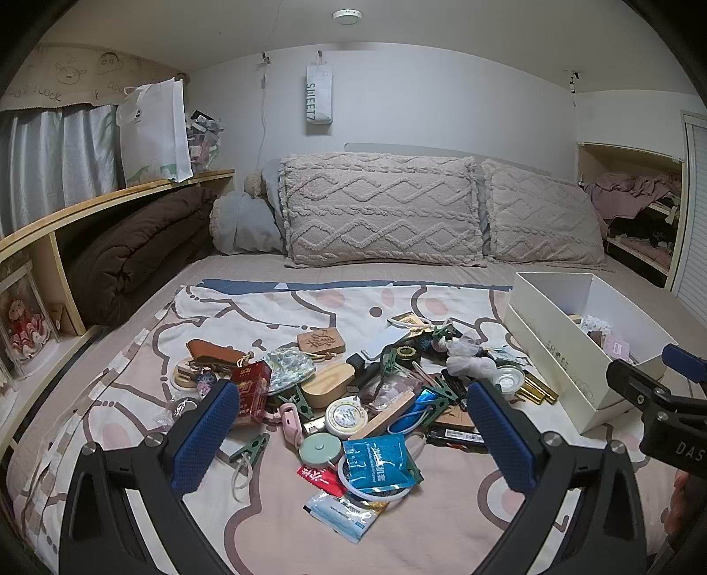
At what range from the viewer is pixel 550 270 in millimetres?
791

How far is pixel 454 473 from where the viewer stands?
24.1 cm

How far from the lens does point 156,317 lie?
1.432 feet

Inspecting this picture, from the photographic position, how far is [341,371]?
379 millimetres

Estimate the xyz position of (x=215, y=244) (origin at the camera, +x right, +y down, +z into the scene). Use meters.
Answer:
(-0.480, -0.210, 0.863)

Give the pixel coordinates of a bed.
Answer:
[133, 438]

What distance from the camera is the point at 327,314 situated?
534 mm

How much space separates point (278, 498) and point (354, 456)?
0.305 ft

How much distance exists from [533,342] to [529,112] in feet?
4.52

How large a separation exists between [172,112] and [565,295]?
1.21 m

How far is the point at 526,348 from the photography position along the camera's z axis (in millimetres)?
417

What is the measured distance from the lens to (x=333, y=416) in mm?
302

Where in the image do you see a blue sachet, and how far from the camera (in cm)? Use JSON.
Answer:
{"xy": [377, 459], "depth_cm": 24.0}

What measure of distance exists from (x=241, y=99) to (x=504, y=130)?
1326 millimetres

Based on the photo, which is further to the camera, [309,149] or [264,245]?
[309,149]

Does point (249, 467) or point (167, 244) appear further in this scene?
point (167, 244)

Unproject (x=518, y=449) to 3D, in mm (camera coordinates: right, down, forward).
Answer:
(52, 45, 64)

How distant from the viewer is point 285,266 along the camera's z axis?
0.83m

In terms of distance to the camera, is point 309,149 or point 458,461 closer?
point 458,461
